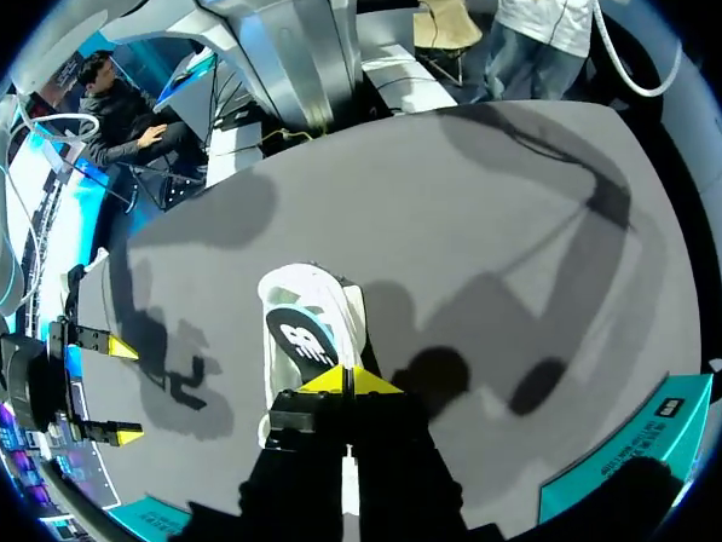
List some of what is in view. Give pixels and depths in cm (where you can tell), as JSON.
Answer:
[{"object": "white shoe", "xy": [341, 310]}, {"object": "dark insole", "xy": [300, 334], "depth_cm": 20.4}]

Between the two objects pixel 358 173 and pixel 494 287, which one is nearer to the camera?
pixel 494 287

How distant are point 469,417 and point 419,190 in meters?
0.29

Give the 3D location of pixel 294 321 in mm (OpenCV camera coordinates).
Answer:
(-53, 40, 196)

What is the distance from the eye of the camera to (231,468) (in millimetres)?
259

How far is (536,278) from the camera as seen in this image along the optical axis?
0.893 feet

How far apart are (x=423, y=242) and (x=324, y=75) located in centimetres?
53.0

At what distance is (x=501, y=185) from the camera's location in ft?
1.02

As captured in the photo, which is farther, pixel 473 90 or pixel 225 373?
pixel 473 90

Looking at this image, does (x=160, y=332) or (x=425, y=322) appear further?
(x=160, y=332)

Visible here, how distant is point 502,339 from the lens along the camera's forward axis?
262mm

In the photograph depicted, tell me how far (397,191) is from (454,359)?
22.4cm

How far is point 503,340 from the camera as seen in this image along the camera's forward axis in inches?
10.31

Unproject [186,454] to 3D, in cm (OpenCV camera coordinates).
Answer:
(-29.4, 30.8, 27.1)

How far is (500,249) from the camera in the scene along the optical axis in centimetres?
28.9

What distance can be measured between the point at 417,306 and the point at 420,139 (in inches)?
9.78

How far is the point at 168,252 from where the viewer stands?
14.54 inches

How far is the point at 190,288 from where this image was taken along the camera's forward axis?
0.34m
